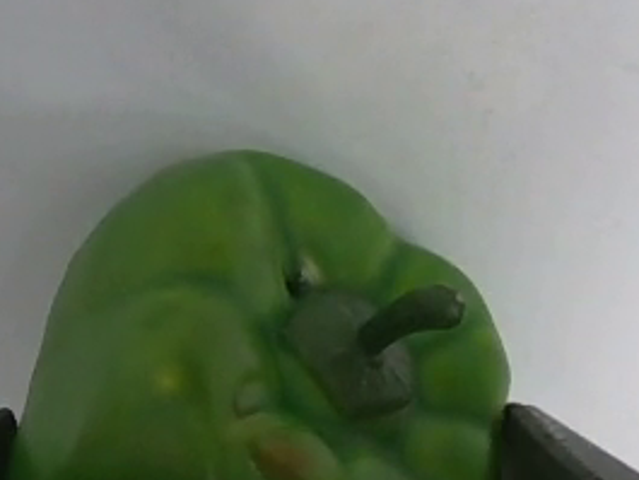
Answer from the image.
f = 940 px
Report the depth value at the point at (x=428, y=329). Measure in mm.
125

Now find how far the point at (x=302, y=211) is from the point at (x=428, y=329). Measure in mm.
24

ok so the point at (x=256, y=437) and the point at (x=100, y=186), which one is further away from the camera in this shot
point at (x=100, y=186)

how far apart the point at (x=71, y=141) and the point at (x=100, y=186)
Measure in mm.
10

What depth would a depth sensor at the camera report for the point at (x=71, y=141) (mm)?
159

Work out whether the point at (x=102, y=138) or the point at (x=302, y=211) is the more distant one.
point at (x=102, y=138)

